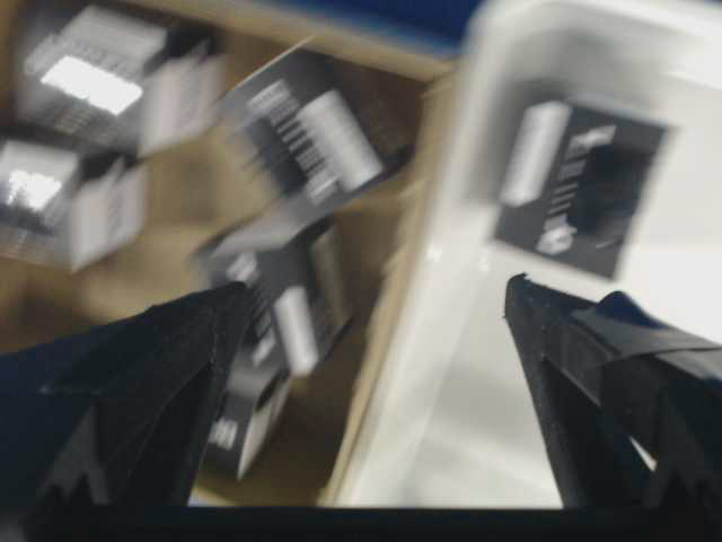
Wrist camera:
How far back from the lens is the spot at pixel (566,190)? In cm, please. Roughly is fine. It's about 25 centimetres away.
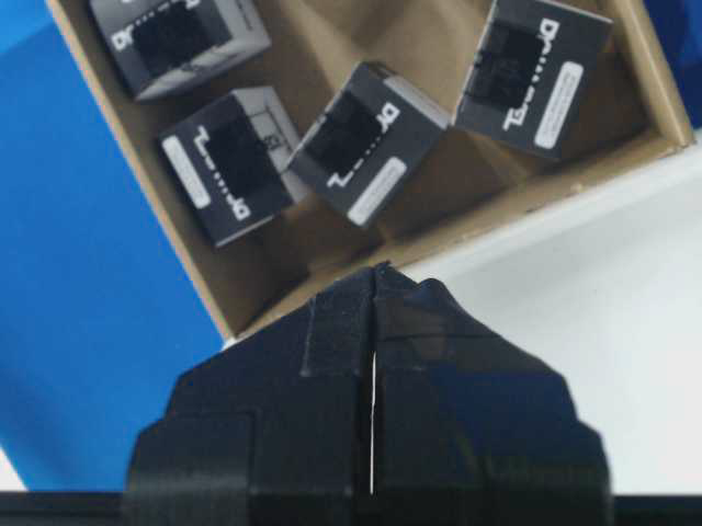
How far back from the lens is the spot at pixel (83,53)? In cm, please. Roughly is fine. It's about 31 centimetres away.
